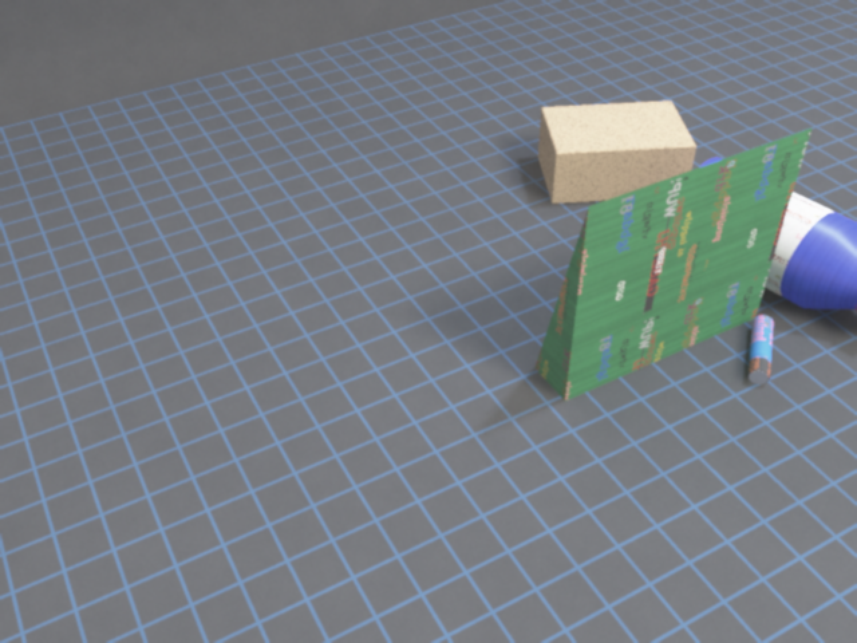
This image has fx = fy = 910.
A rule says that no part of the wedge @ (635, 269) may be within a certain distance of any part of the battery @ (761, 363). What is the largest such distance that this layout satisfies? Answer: around 0.5 cm
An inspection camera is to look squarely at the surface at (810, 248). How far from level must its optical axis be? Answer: around 45 deg
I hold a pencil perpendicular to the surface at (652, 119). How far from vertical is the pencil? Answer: around 0 deg
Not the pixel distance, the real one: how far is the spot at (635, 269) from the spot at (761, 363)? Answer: around 9.5 cm
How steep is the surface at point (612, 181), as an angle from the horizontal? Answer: around 90 deg
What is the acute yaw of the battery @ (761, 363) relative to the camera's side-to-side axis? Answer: around 72 deg
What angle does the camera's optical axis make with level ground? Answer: around 42 deg
